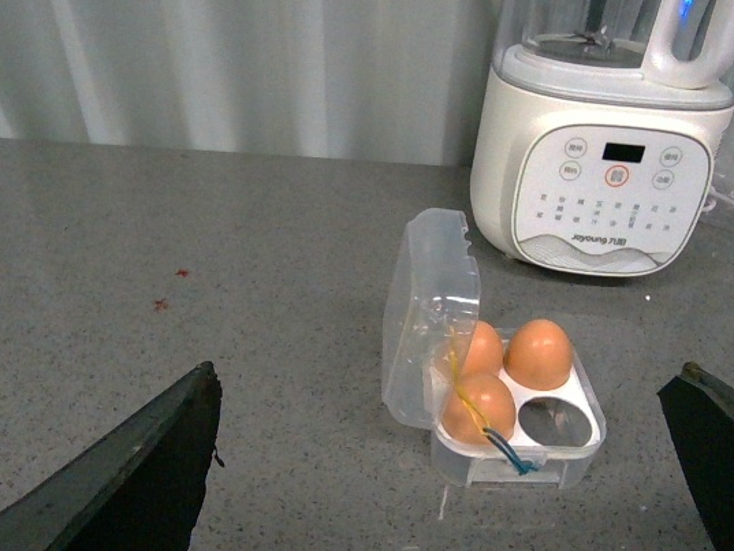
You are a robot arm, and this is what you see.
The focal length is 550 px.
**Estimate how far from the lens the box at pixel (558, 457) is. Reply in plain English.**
Along the camera's viewing axis, the box at pixel (558, 457) is 299mm out.

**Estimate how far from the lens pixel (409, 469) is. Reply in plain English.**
Along the camera's viewing axis, pixel (409, 469) is 328mm out.

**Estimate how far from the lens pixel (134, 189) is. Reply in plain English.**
Along the camera's viewing axis, pixel (134, 189) is 655mm out.

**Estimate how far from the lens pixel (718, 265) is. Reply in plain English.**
Along the camera's viewing axis, pixel (718, 265) is 553mm out.

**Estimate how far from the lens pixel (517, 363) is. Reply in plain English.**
Along the camera's viewing axis, pixel (517, 363) is 346mm out.

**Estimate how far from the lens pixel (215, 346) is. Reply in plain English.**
Along the camera's viewing axis, pixel (215, 346) is 419mm out.

